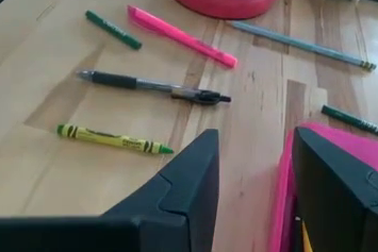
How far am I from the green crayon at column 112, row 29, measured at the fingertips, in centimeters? ~28.7cm
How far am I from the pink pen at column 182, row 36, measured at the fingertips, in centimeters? ~27.3cm
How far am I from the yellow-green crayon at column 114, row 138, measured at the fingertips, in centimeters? ~18.9cm
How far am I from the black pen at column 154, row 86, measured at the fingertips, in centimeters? ~22.0cm
